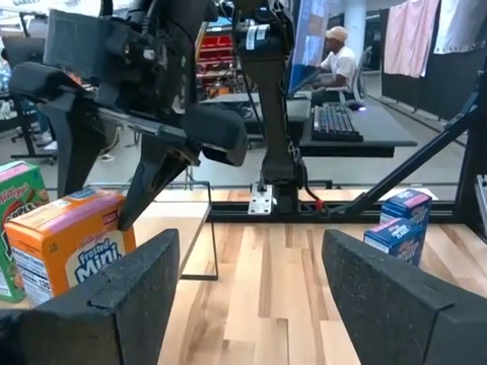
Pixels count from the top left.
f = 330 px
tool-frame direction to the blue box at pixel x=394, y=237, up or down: down
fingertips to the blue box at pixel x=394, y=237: 38 cm
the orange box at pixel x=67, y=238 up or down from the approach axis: down
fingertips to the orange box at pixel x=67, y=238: 16 cm
